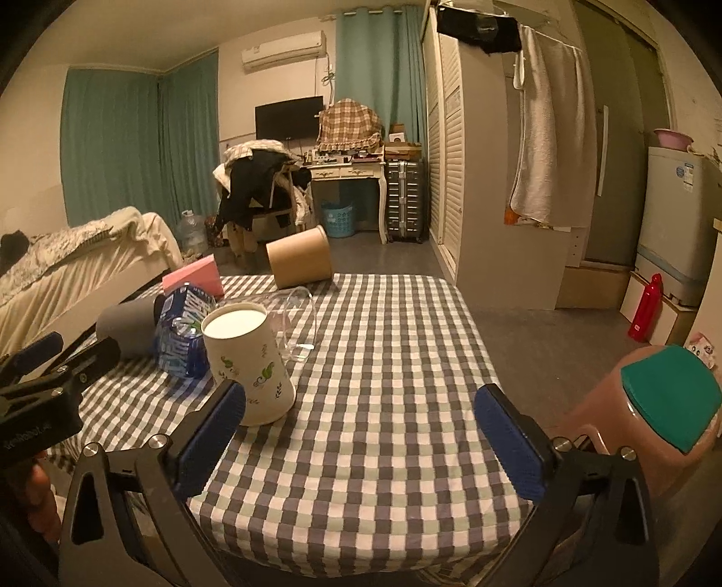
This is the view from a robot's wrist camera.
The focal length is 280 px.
Q: Does sliding the white paper cup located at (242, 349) across to the brown paper tub located at (299, 258) bring it closer to the camera or take it farther from the camera?
A: Farther.
Q: The gripper's maximum opening is 60 mm. Is the brown paper tub located at (299, 258) too wide to go between the fingers?
A: Yes.
Q: Should the white paper cup be moved right or left so that it lands in the horizontal middle of the photo?
A: Right.
